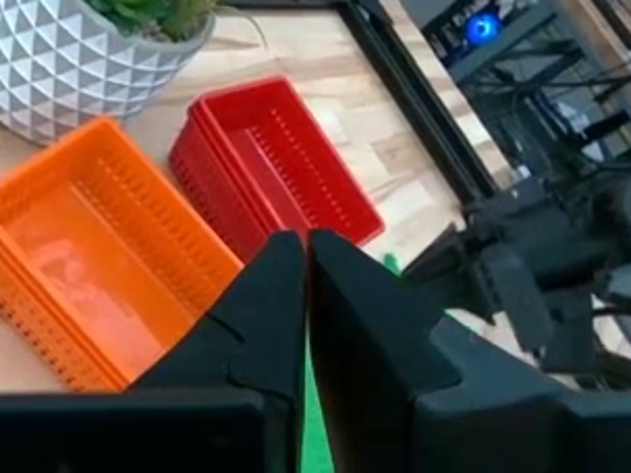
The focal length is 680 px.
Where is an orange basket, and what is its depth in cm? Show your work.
Position in the image: (98, 262)
Edges: (15, 324), (169, 184)
Size in pixels = √((169 - 15)² + (324 - 184)²) = 208 px
Physical size ≈ 12.0 cm
Depth = focal length × physical size / size in pixels = 680 × 12.0 / 208 = 39.2 cm
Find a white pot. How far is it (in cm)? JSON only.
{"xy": [61, 73], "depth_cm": 40.7}
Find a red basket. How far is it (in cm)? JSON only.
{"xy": [223, 164], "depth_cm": 48.6}
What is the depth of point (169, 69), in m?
0.429
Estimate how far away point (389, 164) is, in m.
0.748
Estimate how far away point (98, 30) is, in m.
0.381
